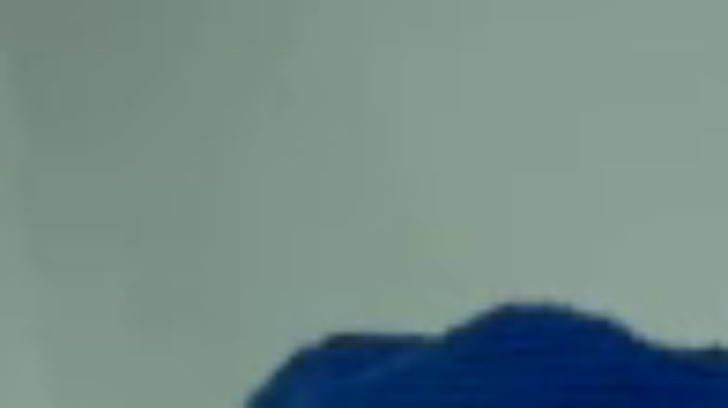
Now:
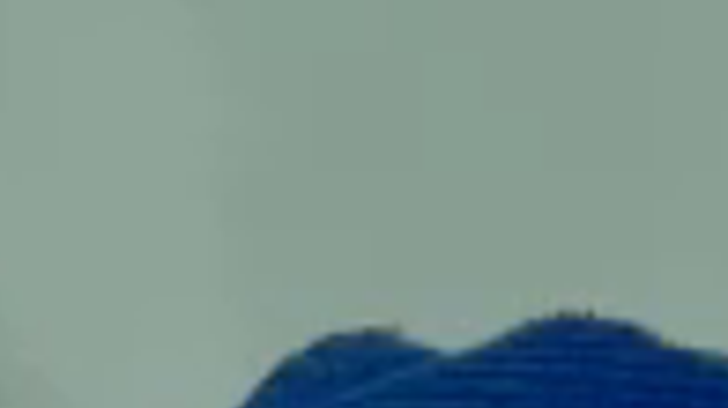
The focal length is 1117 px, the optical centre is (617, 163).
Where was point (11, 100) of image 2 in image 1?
out of view
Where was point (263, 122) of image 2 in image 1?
out of view
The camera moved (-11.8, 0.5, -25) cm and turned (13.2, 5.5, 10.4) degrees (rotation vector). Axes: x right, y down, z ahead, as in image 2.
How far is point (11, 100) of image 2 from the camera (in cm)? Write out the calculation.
In image 1: out of view, so can't triangulate
Depth: about 68.9 cm
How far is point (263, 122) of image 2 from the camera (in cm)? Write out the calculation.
In image 1: out of view, so can't triangulate
Depth: about 82.1 cm
